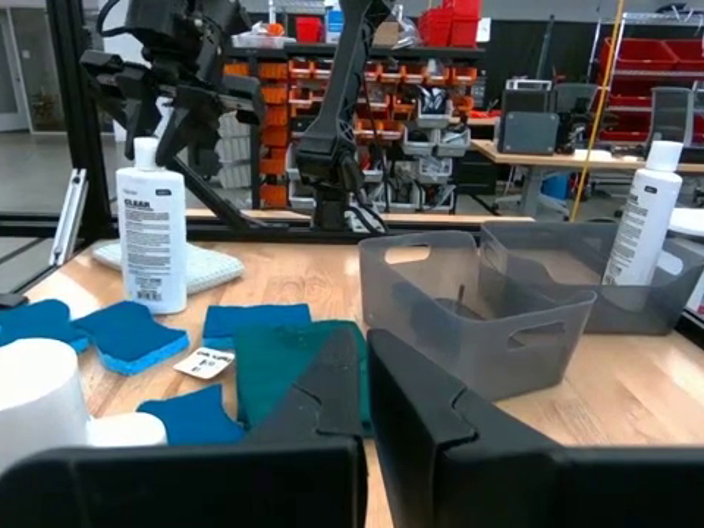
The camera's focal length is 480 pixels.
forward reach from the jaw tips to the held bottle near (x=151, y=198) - 13.5 in
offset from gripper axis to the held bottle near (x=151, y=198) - left 6.8 in / down 1.6 in
